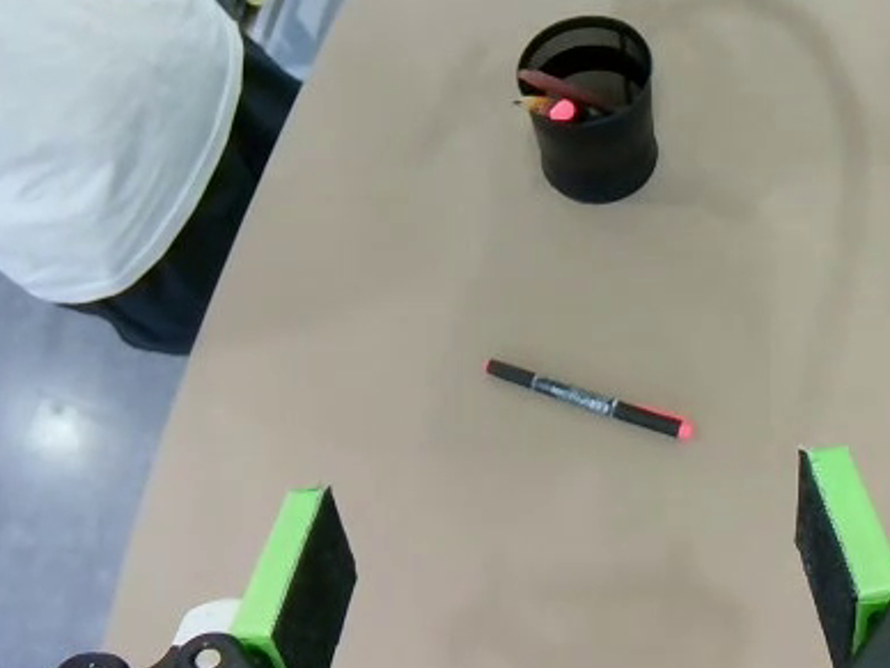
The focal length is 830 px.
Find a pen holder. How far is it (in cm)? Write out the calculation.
Position in the image: (597, 159)
Edges: (574, 18), (617, 199)
Size in pixels = sqrt((617 - 574)**2 + (199 - 18)**2) = 186 px
True size ~ 12.4 cm
Distance from the camera = focal length * true size / size in pixels = 830 * 12.4 / 186 = 55.3 cm
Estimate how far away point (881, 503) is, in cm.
46.3
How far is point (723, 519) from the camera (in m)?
0.474
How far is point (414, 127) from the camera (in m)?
0.618
